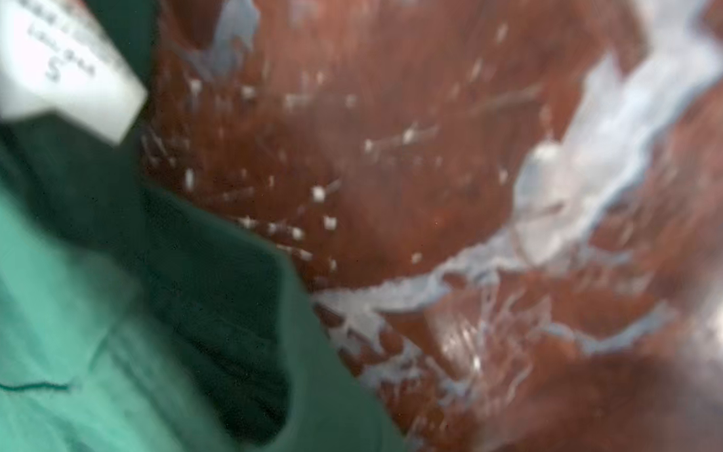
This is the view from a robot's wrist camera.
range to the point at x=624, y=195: 7 centimetres
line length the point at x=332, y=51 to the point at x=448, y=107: 2 centimetres
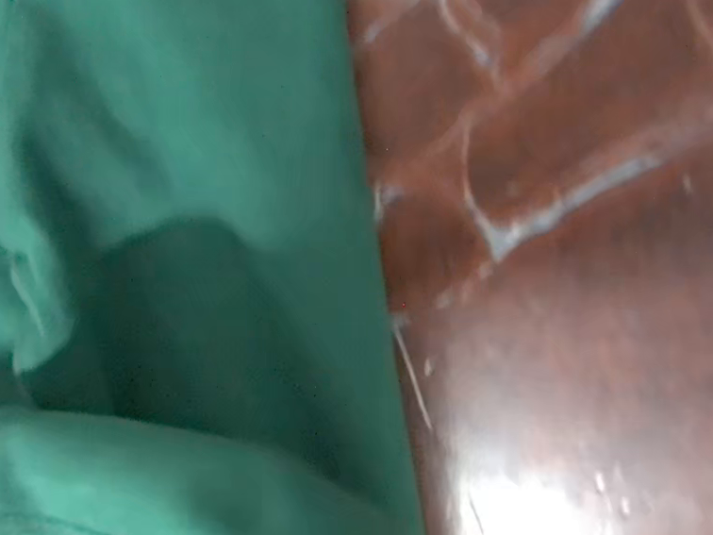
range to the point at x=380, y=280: 14 centimetres
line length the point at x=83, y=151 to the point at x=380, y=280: 7 centimetres
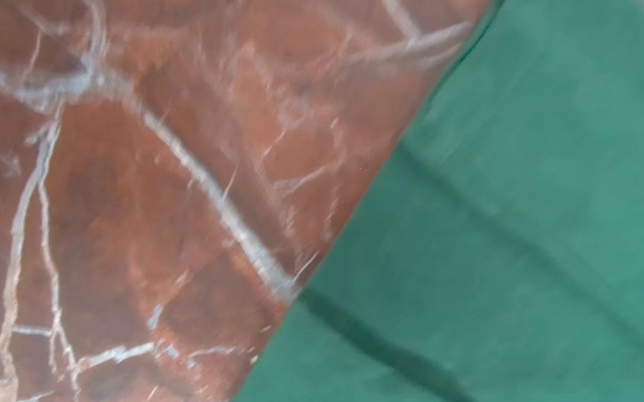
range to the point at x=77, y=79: 18 centimetres
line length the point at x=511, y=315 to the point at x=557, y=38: 12 centimetres
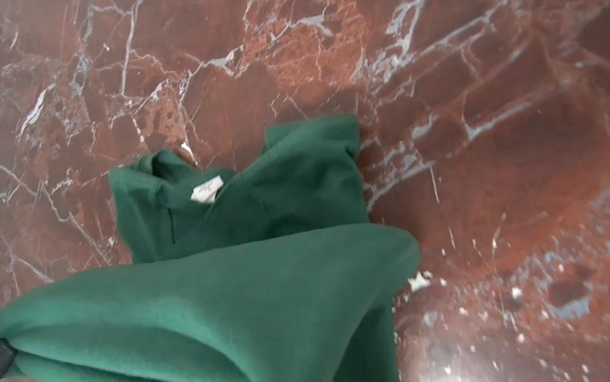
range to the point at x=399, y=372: 21 centimetres
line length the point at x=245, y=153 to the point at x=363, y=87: 11 centimetres
